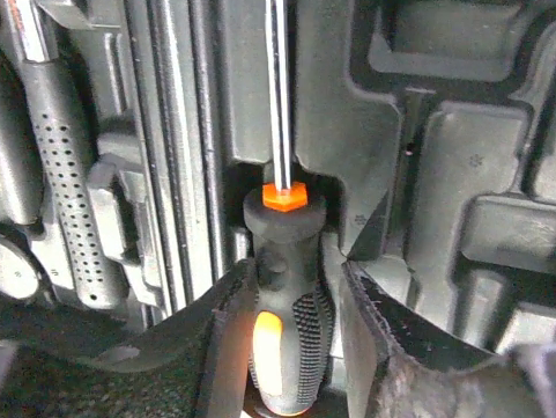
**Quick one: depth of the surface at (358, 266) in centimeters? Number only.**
13.1

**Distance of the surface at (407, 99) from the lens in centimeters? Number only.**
11.6

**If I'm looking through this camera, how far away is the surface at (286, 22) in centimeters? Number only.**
11.1

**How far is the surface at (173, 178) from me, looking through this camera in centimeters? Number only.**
14.7

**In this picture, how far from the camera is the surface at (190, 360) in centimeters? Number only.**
7.1

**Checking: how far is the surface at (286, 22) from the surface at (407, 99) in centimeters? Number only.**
3.6

